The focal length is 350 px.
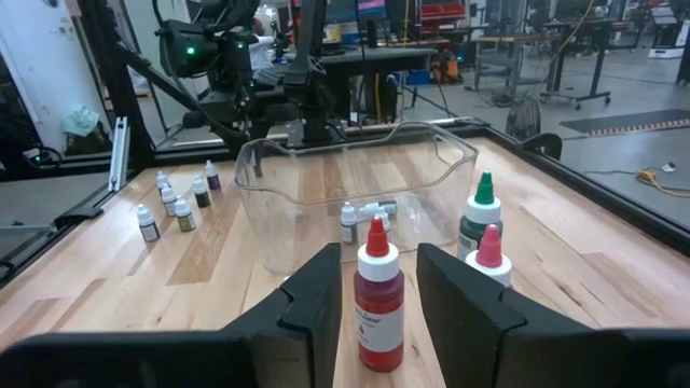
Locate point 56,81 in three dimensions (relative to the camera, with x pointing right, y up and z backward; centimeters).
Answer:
(-236.6, 93.3, -282.8)

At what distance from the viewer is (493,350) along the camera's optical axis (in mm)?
61

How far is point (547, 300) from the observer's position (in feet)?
1.038

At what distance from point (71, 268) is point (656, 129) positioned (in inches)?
132.84

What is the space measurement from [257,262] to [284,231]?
0.084 m

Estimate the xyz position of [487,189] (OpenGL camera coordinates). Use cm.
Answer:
(11.5, 0.5, -28.3)

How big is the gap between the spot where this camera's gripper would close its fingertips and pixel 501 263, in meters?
0.145

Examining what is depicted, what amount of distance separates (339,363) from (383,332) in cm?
5.6

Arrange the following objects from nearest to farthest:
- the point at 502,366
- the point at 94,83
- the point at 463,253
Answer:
the point at 502,366 → the point at 463,253 → the point at 94,83

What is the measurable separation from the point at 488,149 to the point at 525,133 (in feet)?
7.764

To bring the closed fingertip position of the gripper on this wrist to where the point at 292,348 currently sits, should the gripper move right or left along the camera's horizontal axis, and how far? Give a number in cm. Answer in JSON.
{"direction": "left", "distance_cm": 1.8}

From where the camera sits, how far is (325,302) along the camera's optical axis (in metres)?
0.073

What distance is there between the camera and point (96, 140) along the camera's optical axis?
3.111m

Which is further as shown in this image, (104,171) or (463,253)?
(104,171)

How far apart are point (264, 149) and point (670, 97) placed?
3.461 m

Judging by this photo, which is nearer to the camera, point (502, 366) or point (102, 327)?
point (502, 366)

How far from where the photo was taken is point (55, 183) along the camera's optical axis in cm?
65.5

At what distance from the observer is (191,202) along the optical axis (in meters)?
0.551

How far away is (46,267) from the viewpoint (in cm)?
41.1

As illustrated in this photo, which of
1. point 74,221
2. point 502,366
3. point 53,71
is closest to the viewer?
point 502,366

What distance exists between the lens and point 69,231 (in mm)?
488

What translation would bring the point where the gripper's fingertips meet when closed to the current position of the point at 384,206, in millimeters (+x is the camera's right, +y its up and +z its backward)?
(27, 8, -233)

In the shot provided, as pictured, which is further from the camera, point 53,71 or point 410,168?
point 53,71

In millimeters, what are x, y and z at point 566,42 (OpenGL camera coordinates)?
(1836, 1271, -2877)

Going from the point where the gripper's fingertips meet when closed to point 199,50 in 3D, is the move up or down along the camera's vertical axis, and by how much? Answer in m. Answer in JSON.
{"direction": "up", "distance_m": 0.222}

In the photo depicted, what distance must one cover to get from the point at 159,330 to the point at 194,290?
54 millimetres

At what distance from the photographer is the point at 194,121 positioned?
567 millimetres
